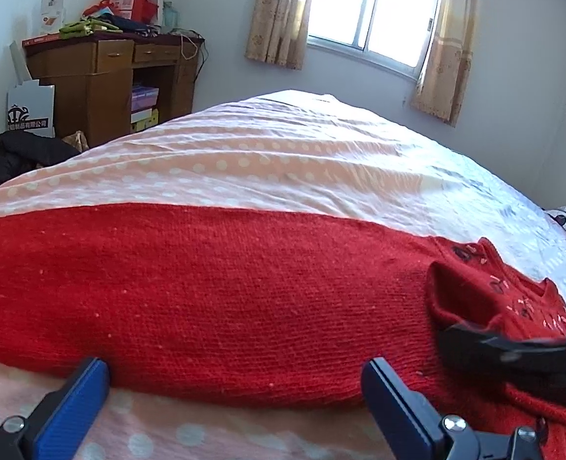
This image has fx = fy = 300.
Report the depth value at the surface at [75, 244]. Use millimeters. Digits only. 126
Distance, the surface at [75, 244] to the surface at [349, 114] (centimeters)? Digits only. 87.3
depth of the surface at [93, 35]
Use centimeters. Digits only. 93.9
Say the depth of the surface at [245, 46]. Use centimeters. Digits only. 189.5
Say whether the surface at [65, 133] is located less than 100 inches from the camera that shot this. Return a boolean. True
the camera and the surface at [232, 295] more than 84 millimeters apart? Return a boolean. True
